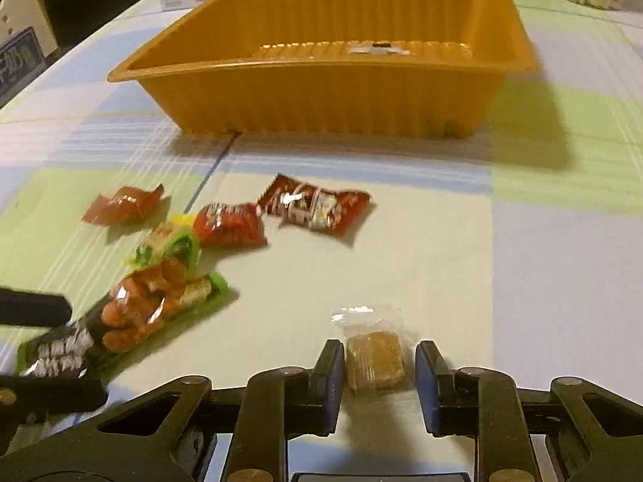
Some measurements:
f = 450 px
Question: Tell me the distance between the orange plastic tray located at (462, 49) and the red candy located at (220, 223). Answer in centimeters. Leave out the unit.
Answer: 27.6

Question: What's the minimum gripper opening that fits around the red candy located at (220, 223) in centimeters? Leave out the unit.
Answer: 2.1

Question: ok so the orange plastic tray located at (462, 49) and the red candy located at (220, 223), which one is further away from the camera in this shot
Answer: orange plastic tray

